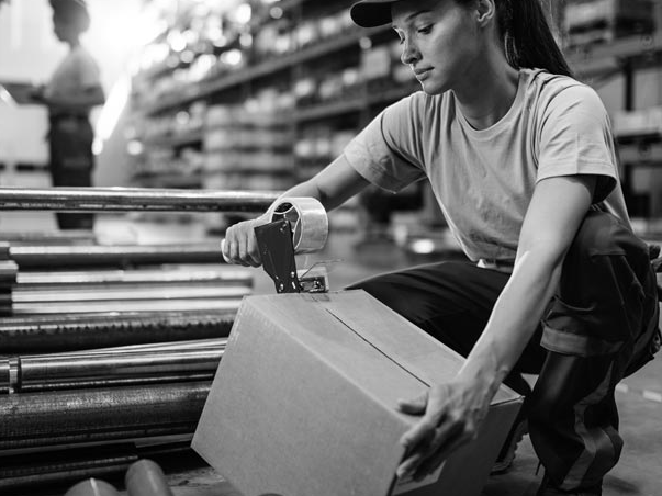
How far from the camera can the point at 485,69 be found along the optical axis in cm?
152

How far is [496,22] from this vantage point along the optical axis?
155 centimetres

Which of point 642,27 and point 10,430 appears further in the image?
point 642,27

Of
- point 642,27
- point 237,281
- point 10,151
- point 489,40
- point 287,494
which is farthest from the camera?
point 10,151

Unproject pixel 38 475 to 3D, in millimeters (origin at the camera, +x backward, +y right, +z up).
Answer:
(-1641, -623, -486)

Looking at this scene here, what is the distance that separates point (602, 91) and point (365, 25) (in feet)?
22.6

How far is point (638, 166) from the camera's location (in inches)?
283

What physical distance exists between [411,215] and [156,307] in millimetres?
5583

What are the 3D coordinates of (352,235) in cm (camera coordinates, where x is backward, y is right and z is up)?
(-918, 26, 15)

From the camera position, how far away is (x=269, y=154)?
10.6m

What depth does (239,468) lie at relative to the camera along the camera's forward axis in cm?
137

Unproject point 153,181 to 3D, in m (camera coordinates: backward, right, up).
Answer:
(-15.54, -3.60, 1.34)

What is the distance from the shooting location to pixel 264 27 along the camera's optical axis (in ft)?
38.4

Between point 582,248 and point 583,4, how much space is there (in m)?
5.51

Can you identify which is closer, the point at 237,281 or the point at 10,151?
the point at 237,281

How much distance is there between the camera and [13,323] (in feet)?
6.57

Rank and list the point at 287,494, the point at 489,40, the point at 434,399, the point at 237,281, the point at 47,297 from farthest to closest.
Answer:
the point at 237,281 > the point at 47,297 > the point at 489,40 > the point at 287,494 > the point at 434,399

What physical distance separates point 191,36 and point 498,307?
46.8 ft

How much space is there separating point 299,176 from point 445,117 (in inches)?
351

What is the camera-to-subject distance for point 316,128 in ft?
35.6

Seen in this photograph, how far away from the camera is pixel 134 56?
18382mm

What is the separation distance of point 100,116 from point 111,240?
14.0 m

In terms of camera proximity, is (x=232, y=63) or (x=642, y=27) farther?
(x=232, y=63)
